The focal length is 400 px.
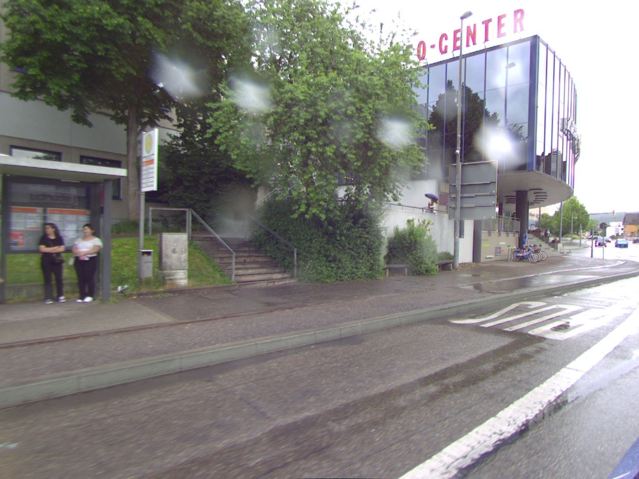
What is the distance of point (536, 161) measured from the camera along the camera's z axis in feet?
66.5

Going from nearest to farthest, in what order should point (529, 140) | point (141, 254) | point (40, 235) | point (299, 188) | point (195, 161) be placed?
point (40, 235)
point (141, 254)
point (299, 188)
point (195, 161)
point (529, 140)

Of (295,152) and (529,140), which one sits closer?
(295,152)

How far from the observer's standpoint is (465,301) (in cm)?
883

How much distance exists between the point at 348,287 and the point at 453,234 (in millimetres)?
11488

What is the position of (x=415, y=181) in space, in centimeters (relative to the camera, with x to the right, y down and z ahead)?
(616, -359, 2514)

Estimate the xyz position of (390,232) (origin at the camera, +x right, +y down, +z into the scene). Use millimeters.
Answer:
(3123, -288, 17113)

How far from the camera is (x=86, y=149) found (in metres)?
18.3

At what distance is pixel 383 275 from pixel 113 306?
944cm

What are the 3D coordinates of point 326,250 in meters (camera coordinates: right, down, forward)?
(0.24, 0.32, 12.71)

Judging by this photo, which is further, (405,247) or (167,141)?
(167,141)

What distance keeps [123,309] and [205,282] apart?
2959 mm

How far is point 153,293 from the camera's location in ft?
29.6

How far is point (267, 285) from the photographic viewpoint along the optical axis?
11.1 metres

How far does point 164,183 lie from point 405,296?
15.0 meters

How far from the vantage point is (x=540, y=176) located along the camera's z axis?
74.5ft

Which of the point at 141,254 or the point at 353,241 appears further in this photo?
the point at 353,241

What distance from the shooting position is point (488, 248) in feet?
79.5

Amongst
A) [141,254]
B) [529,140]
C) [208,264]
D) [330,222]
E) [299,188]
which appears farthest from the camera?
[529,140]

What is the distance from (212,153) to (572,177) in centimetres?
2282

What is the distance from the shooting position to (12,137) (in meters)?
16.3

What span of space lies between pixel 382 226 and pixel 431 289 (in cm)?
531

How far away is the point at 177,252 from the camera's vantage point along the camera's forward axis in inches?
381
